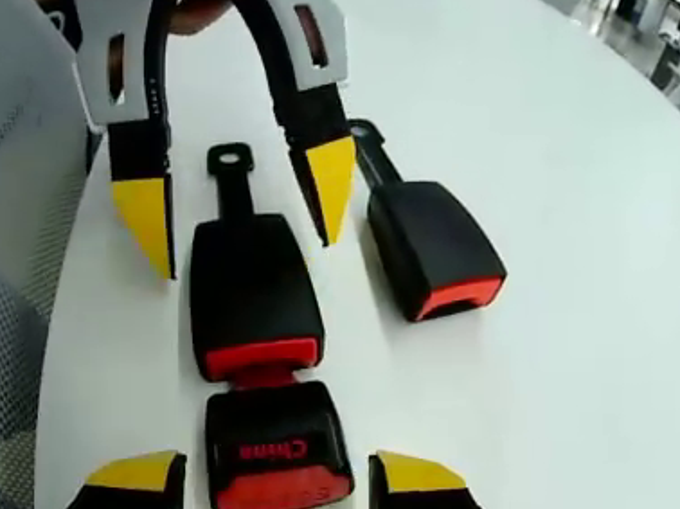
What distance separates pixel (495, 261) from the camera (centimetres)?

18.3

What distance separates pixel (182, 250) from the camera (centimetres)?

19.4

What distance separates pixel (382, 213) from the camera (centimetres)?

20.2

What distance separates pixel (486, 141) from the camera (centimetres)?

30.7

